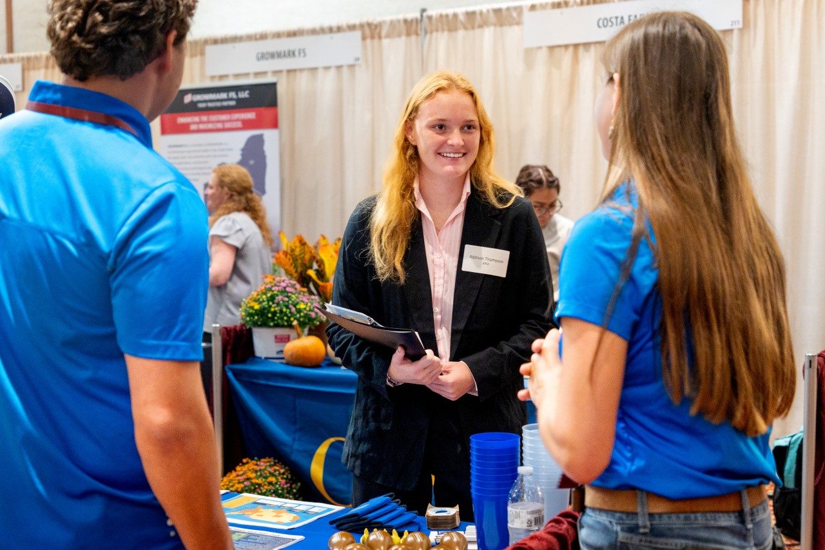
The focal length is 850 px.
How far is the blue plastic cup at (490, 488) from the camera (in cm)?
166.2
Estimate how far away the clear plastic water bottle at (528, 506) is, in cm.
160.9
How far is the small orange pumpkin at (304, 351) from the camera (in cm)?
394.3
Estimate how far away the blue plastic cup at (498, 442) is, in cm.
168.2
